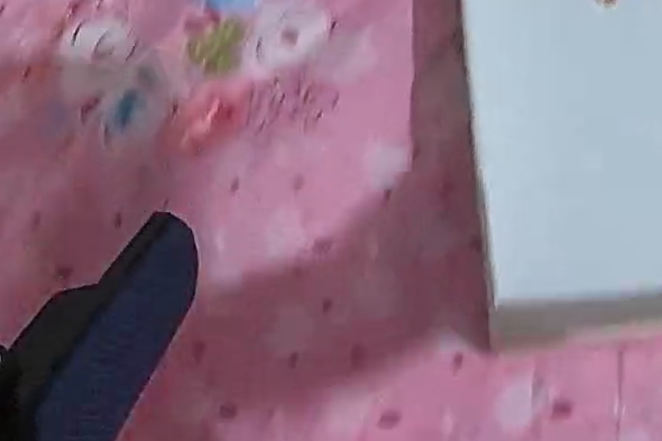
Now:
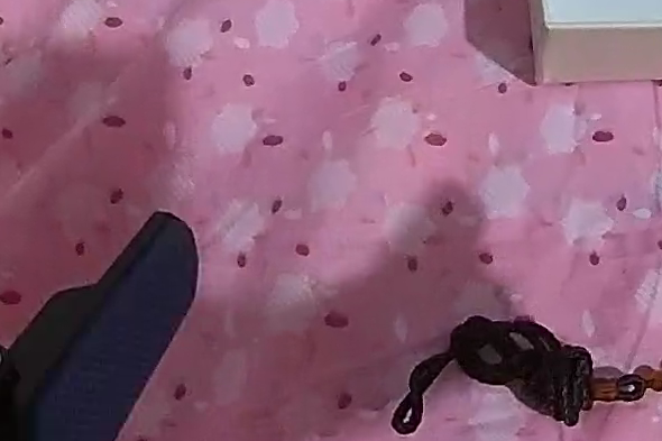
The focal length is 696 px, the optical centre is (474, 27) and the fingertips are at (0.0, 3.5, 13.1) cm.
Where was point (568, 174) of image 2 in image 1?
out of view
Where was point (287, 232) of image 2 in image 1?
out of view
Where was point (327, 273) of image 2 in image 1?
out of view
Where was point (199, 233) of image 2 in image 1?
out of view
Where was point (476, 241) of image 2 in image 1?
out of view
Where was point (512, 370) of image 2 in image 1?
out of view
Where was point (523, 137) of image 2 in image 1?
[478, 415]
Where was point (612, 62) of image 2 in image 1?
[572, 334]
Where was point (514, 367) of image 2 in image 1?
out of view
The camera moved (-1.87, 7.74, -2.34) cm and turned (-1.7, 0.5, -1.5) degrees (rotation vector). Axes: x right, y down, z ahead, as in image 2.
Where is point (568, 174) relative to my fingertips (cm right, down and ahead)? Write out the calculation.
Match in image 1: out of view, so can't triangulate
Estimated depth: about 20.8 cm
Right of the camera = (x - centre x) * depth / focal length = (568 - 474) * 20.8 / 696 = 2.8 cm
Down from the camera = (y - centre y) * depth / focal length = (174 - 27) * 20.8 / 696 = 4.4 cm
Offset = (right, down, depth) - fingertips = (2.8, 4.4, 20.8) - (0.0, 3.5, 13.1) = (2.8, 0.9, 7.7) cm
Between the fingers? no
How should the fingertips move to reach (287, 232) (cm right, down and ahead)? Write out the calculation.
Match in image 1: out of view, so can't triangulate
Estimated depth: about 19.1 cm
Right of the camera: about -5.4 cm
Down from the camera: about 6.0 cm
Offset = (right, down, depth) - fingertips = (-5.4, 6.0, 19.1) - (0.0, 3.5, 13.1) = (-5.4, 2.5, 6.0) cm
Between the fingers? no
